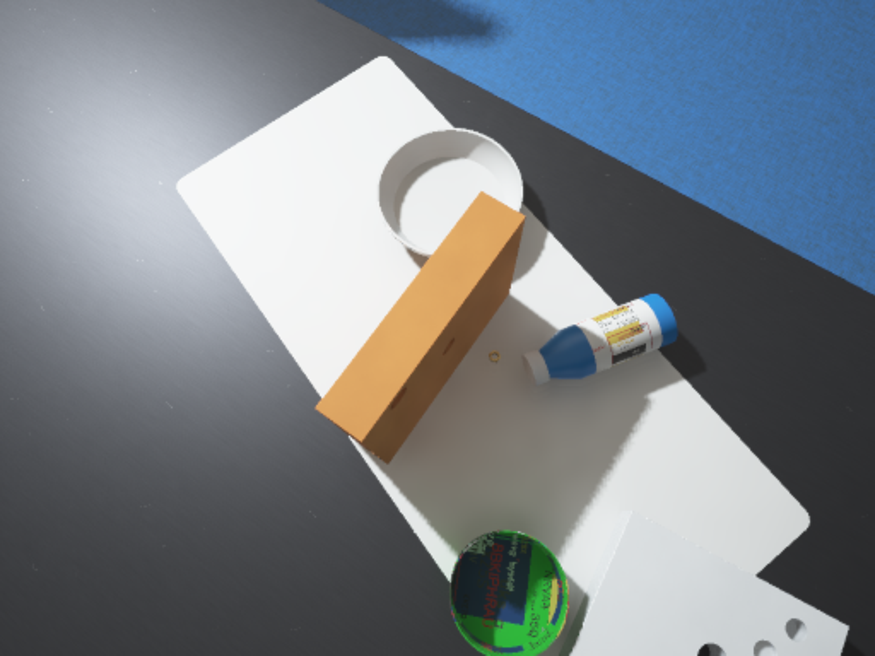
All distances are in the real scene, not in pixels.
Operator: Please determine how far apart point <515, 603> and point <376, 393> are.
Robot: 22.8cm
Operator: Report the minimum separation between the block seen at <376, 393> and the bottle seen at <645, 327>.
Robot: 4.5cm
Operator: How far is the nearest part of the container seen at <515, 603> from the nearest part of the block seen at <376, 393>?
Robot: 9.6cm
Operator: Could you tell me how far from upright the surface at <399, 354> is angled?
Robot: 90 degrees
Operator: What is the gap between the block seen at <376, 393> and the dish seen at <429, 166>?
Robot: 0.6cm
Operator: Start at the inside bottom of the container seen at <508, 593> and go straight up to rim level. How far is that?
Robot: 4.6cm
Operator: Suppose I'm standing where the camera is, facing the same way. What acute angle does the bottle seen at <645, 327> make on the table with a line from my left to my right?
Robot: 21 degrees
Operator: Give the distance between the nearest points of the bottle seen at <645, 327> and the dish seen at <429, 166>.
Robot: 10.1cm
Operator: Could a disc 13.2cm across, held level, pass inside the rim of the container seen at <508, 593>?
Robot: no
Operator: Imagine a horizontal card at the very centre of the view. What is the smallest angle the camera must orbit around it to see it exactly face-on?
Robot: 19 degrees
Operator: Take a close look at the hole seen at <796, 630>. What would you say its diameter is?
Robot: 1.6cm
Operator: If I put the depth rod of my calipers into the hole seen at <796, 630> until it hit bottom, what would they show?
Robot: 1.5cm
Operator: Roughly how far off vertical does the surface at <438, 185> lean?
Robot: 90 degrees
